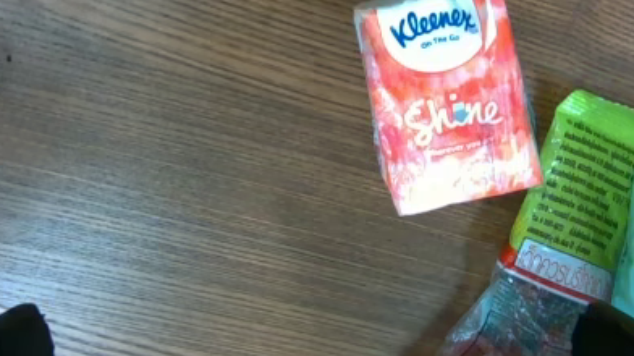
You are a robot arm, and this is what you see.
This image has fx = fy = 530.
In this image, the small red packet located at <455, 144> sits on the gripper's right.
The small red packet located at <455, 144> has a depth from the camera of 18.0 cm.
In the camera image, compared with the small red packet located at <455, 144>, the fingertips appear lower.
